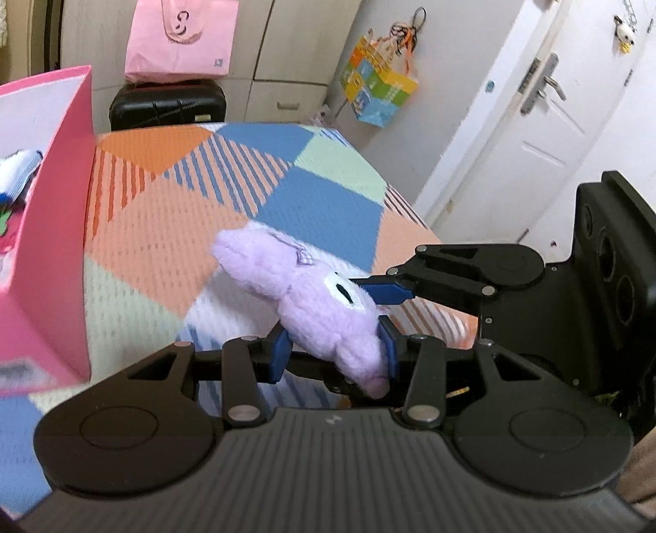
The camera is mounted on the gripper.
How much more remote from the camera is the patchwork bedspread near x=163, y=245 than the purple plush toy near x=324, y=316? A rough figure will do.

10 centimetres

How far does the camera sit from the white door near x=533, y=143? A rough figure will do.

83 centimetres

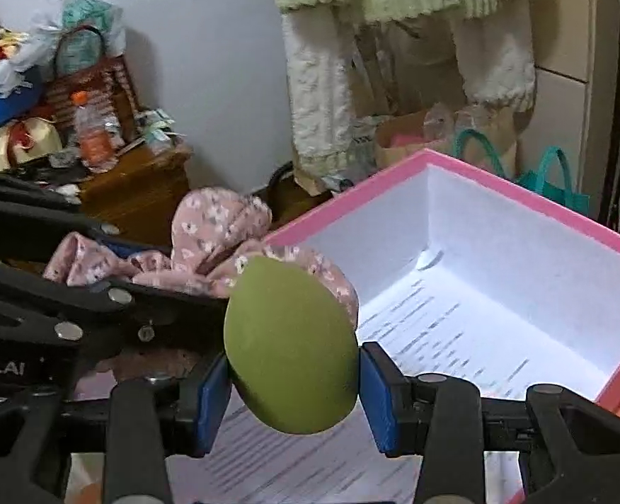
How much more remote from the camera is the point at x=449, y=56 than the green egg-shaped toy near x=290, y=346? A rough figure will do.

111 centimetres

How far does the camera sit from the point at x=110, y=39? A rough figure will do.

111 centimetres

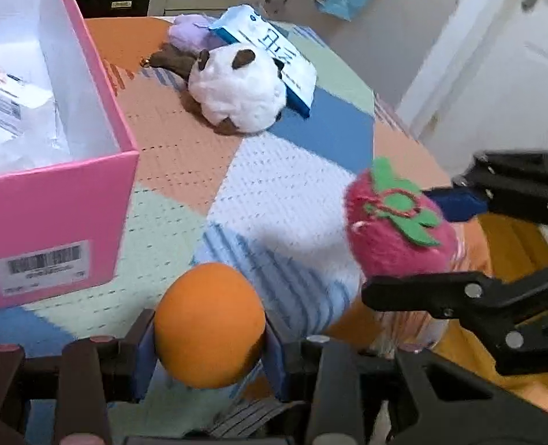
How much more remote from the camera is the lilac plush near x=192, y=30 than the white-and-brown plush panda near x=238, y=86? A rough figure will do.

6 centimetres

How far does the camera sit from the smooth orange foam egg-shaped sponge near x=208, y=325? A rough figure will do.

13 centimetres

